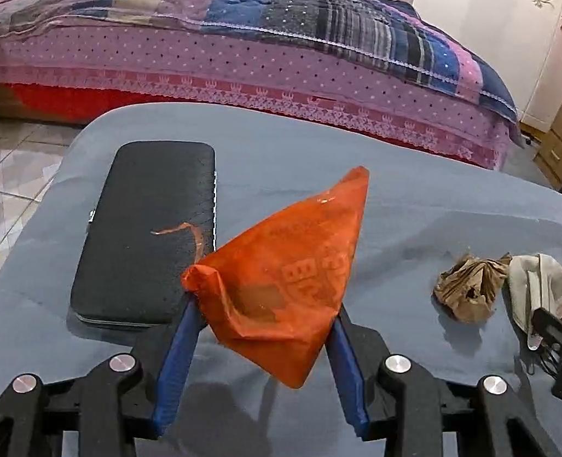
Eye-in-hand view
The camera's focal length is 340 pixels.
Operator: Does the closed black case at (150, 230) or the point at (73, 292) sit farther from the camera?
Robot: The closed black case at (150, 230).
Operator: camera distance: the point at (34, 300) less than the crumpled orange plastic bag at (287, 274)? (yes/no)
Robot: No.
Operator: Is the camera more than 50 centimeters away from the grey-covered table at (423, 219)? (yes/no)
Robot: No.
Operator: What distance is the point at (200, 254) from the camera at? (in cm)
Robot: 19.0 centimeters.
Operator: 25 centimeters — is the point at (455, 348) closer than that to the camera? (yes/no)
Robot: Yes.
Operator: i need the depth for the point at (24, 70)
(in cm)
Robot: 86.1 centimeters.
